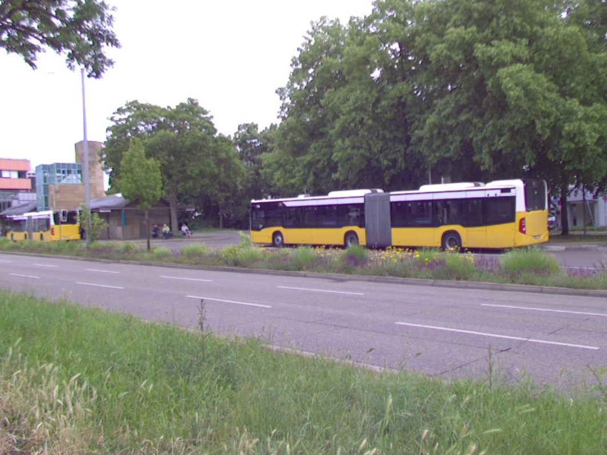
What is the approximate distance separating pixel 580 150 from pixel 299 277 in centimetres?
1497

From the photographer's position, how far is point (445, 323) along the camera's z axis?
353 inches

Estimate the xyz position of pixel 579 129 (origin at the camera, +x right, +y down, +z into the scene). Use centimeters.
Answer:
(1147, -394, 2354)

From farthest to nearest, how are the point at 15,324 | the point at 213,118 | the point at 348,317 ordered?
the point at 213,118, the point at 348,317, the point at 15,324

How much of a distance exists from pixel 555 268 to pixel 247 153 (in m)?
63.5

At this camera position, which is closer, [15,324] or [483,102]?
[15,324]

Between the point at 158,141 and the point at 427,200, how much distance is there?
1157 inches

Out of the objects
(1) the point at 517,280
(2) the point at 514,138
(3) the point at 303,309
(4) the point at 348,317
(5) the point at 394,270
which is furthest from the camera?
(2) the point at 514,138

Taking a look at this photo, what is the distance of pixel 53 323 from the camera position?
7934 millimetres

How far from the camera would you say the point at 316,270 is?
63.1 feet

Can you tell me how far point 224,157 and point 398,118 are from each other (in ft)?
84.9

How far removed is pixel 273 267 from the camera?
20431 mm

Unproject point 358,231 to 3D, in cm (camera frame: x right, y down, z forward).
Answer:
(284, 19, 2935)

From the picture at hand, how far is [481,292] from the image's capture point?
14024mm

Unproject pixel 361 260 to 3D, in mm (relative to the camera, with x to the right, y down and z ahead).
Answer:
(1936, 1052, 18907)

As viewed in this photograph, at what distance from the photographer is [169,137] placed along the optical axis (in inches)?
1931

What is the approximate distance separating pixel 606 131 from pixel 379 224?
35.2ft

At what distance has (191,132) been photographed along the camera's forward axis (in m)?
48.5

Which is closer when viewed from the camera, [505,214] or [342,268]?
[342,268]

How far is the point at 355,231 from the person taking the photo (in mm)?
29517

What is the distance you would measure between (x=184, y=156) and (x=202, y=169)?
3.30 metres

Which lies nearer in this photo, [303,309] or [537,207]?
[303,309]

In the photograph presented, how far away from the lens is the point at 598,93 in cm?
2681
